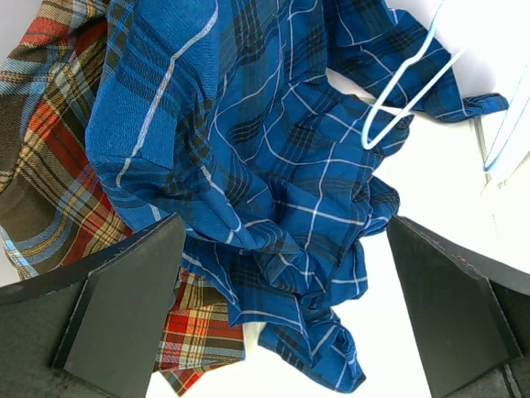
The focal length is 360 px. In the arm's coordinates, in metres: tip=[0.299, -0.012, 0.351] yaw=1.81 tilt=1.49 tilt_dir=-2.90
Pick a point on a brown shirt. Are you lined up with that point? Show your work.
Brown shirt: pixel (52, 141)
Where the gripper would land if lowered vertically: (287, 362)
Offset right in the picture ~ -0.145 m
Offset up in the picture ~ 0.075 m
Picture right, in the arm's axes = (cos(yaw), sin(yaw)) = (cos(1.81), sin(1.81)) = (-0.237, 0.972)
Picture up, in the arm's axes = (-sin(yaw), cos(yaw)) = (-0.972, -0.237)
Move = offset right * picture right + offset up * picture up = -0.145 * (-0.237, 0.972) + 0.075 * (-0.972, -0.237) = (-0.039, -0.159) m
New position = tip + move = (0.299, -0.012) + (-0.039, -0.159) = (0.260, -0.171) m
Length of the move = sqrt((-0.039)**2 + (-0.159)**2) = 0.164 m
Lined up (within 0.02 m)? 0.164 >= 0.02, so no
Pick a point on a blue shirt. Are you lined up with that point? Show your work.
Blue shirt: pixel (272, 141)
Where the gripper would land if lowered vertically: (287, 362)
Offset right in the picture ~ -0.026 m
Offset up in the picture ~ 0.282 m
Picture right, in the arm's axes = (cos(yaw), sin(yaw)) = (cos(1.81), sin(1.81)) = (-0.237, 0.972)
Picture up, in the arm's axes = (-sin(yaw), cos(yaw)) = (-0.972, -0.237)
Move = offset right * picture right + offset up * picture up = -0.026 * (-0.237, 0.972) + 0.282 * (-0.972, -0.237) = (-0.268, -0.092) m
New position = tip + move = (0.299, -0.012) + (-0.268, -0.092) = (0.031, -0.104) m
Length of the move = sqrt((-0.268)**2 + (-0.092)**2) = 0.283 m
Lined up (within 0.02 m)? 0.283 >= 0.02, so no
